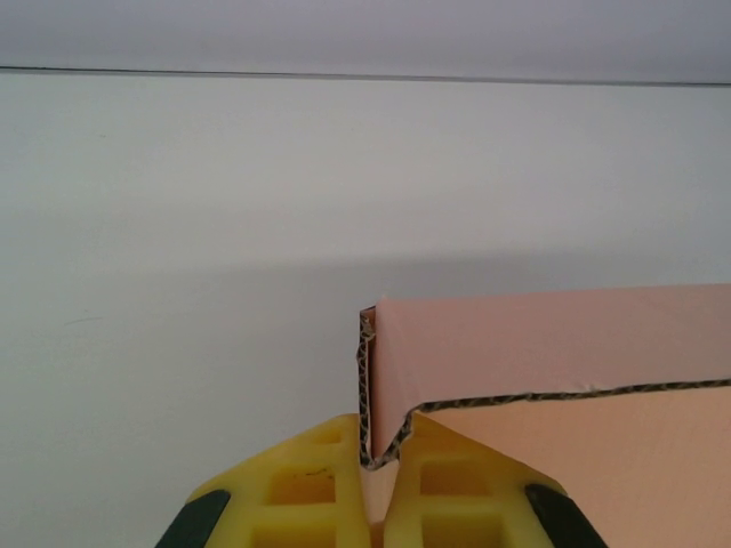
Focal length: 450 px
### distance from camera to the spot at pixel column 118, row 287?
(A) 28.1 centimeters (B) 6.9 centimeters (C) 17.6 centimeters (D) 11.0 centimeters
A

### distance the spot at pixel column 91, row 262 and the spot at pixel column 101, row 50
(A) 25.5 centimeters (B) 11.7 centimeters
A

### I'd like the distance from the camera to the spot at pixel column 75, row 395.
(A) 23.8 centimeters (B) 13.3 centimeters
A

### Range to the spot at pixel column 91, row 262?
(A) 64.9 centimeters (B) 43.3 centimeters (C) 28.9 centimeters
C

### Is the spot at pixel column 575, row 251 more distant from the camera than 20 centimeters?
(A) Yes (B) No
A

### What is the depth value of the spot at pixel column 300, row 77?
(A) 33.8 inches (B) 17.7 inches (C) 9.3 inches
B

